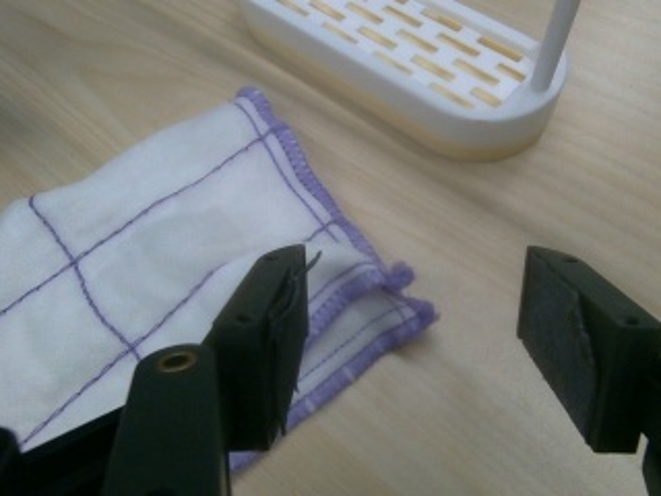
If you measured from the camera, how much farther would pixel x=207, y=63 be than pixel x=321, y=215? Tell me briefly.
It's 4.9 cm deeper.
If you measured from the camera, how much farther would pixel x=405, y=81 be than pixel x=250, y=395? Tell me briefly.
It's 10.0 cm deeper.
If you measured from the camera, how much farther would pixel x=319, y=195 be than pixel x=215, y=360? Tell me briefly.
It's 10.8 cm deeper.
